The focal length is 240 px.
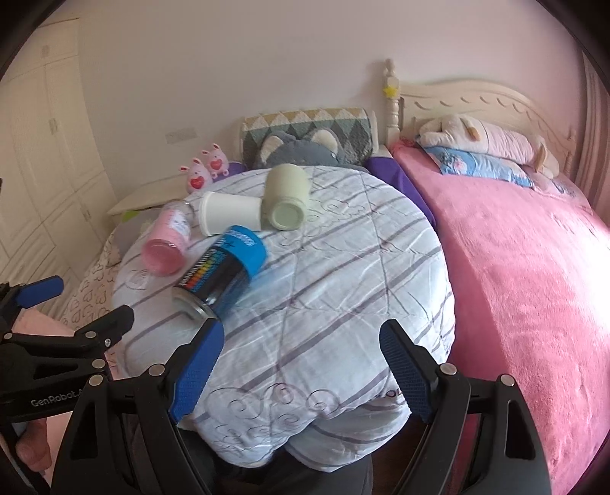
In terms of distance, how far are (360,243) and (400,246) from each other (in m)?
0.057

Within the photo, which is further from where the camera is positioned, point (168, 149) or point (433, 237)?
point (168, 149)

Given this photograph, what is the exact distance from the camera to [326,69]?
930mm

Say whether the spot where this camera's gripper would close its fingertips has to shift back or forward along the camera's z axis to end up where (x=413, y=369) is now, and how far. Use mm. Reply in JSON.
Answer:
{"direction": "back", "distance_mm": 53}

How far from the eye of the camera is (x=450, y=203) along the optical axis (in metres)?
0.650

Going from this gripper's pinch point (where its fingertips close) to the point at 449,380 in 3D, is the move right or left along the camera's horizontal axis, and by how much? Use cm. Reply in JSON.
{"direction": "right", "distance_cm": 5.2}

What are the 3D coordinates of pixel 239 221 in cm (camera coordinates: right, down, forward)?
(-9.1, -5.9, 34.0)

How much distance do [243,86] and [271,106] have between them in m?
0.214

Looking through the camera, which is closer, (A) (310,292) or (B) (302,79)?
(A) (310,292)

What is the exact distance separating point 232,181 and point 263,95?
35.60 inches

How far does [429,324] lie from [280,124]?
3.738 feet

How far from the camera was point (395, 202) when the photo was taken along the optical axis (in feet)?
1.281

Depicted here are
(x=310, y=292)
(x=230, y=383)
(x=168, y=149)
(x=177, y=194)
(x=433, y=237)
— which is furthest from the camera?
(x=168, y=149)

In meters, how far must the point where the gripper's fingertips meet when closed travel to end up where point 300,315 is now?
0.109

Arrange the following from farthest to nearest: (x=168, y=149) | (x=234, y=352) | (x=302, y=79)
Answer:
(x=168, y=149)
(x=302, y=79)
(x=234, y=352)

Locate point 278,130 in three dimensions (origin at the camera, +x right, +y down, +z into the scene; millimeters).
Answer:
(-109, -649, 1037)

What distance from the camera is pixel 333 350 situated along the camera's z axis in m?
0.204

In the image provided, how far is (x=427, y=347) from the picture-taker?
21.9 centimetres

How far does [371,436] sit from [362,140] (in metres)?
1.145

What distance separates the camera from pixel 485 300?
386 millimetres

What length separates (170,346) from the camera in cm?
22.1

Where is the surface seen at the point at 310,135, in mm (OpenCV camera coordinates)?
(45, -580, 976)

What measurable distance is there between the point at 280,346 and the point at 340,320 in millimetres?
64

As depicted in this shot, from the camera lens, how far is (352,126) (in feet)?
3.276

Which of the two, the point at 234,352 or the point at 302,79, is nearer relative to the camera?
the point at 234,352

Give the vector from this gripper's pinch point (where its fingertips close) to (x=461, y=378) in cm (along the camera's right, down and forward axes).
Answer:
(5.8, 0.6, -6.6)

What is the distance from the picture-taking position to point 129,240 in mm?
1043
